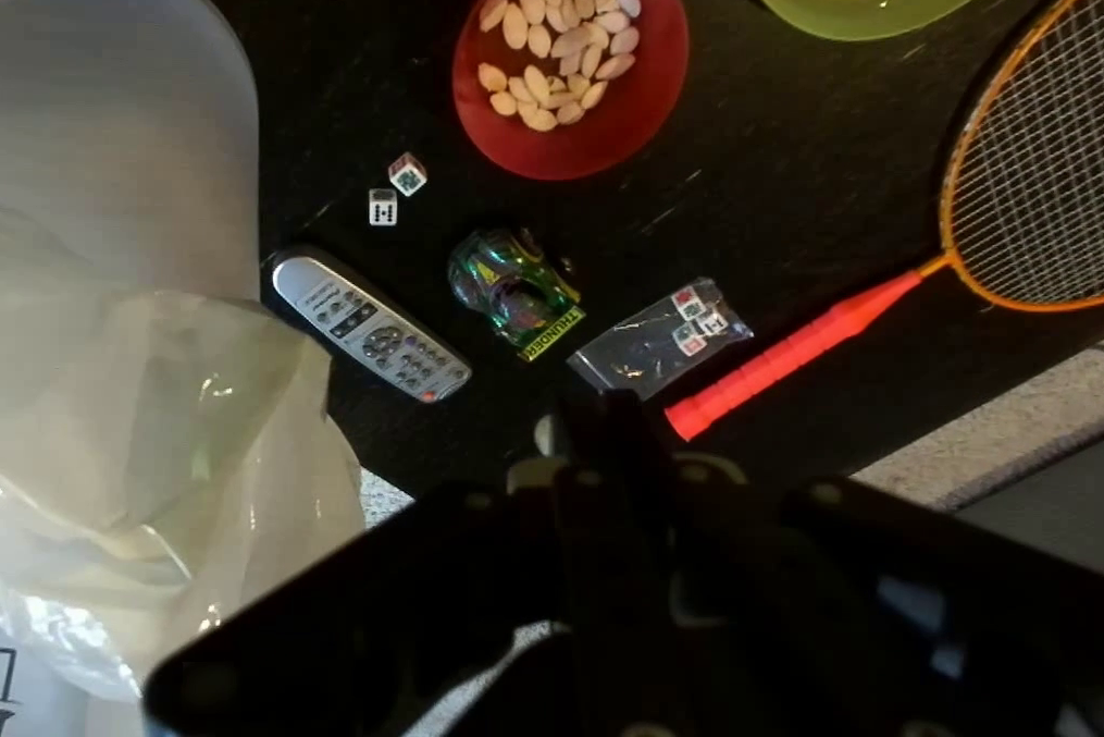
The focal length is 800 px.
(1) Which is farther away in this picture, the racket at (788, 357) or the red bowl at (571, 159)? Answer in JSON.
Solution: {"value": "racket"}
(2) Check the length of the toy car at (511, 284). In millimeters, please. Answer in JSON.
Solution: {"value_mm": 87}
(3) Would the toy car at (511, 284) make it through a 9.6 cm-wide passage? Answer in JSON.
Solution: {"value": true}
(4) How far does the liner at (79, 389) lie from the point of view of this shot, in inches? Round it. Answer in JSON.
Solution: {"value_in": 6}
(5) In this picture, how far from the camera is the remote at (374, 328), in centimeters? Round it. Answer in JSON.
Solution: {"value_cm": 53}
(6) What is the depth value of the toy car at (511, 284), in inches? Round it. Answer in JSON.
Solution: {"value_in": 19}
